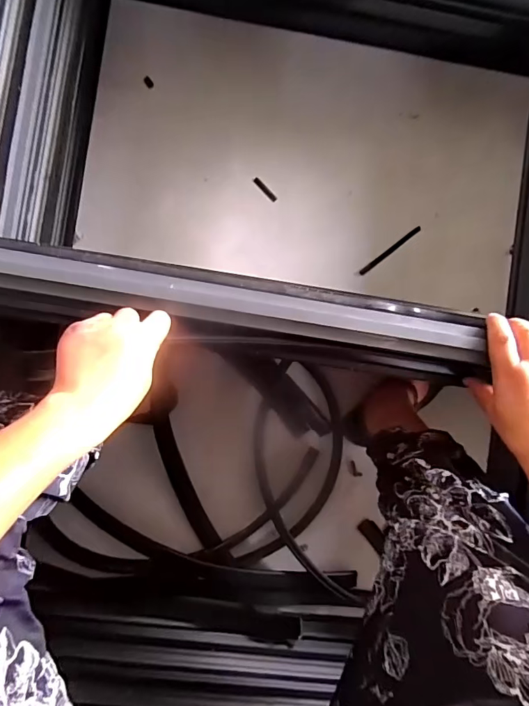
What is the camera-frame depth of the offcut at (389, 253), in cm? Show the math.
Edges: (358, 275), (420, 227)
Physical span across the line of sight ≈ 15.0 cm
Apparent span = √((420 − 358)² + (275 − 227)²) = 78 px
Focal length ≈ 440 px
Depth = focal length × physical span / apparent span = 440 × 15.0 / 78 = 84.6 cm
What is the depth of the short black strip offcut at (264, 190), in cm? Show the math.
Edges: (253, 178), (276, 201)
Physical span across the line of sight ≈ 6.1 cm
Apparent span = √((276 − 253)² + (201 − 178)²) = 33 px
Depth = focal length × physical span / apparent span = 440 × 6.1 / 33 = 81.3 cm
